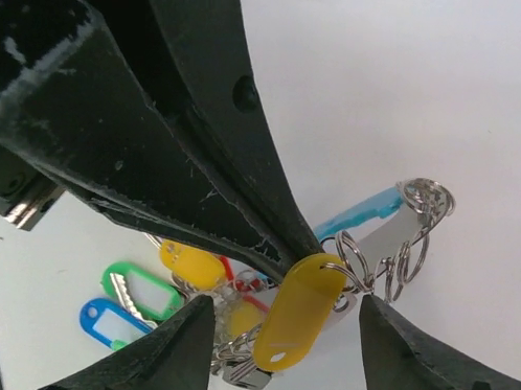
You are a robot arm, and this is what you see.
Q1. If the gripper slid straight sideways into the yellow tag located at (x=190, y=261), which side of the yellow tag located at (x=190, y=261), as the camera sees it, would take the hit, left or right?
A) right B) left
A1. A

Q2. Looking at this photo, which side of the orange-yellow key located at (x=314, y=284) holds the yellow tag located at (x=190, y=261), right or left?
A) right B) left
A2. B

